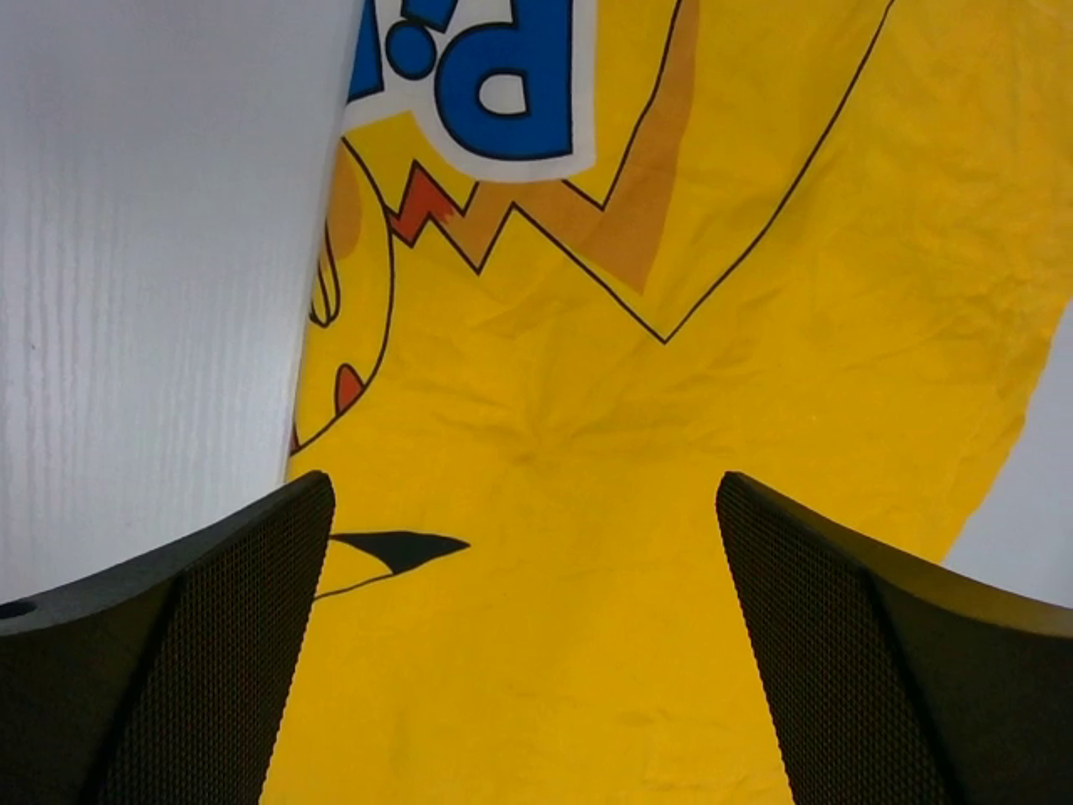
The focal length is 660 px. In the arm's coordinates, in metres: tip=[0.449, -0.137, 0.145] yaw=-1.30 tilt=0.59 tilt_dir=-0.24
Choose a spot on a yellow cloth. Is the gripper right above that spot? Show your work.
Yellow cloth: at (515, 393)
Spot straight below the gripper: (428, 344)
Error right in the image ≈ 0.035 m
Error up in the image ≈ -0.024 m
Image right, in the arm's axes = (cos(yaw), sin(yaw)) = (cos(-1.30), sin(-1.30)) = (0.267, -0.964)
Image up, in the arm's axes = (-sin(yaw), cos(yaw)) = (0.964, 0.267)
Move = error right · image right + error up · image up = 0.035 · (0.267, -0.964) + (-0.024) · (0.964, 0.267) = (-0.014, -0.040) m
New position = tip + move = (0.449, -0.137) + (-0.014, -0.040) = (0.435, -0.177) m
Length of the move = √((-0.014)² + (-0.040)²) = 0.042 m
Lined up (within 0.02 m)? 0.042 ≥ 0.02, so no
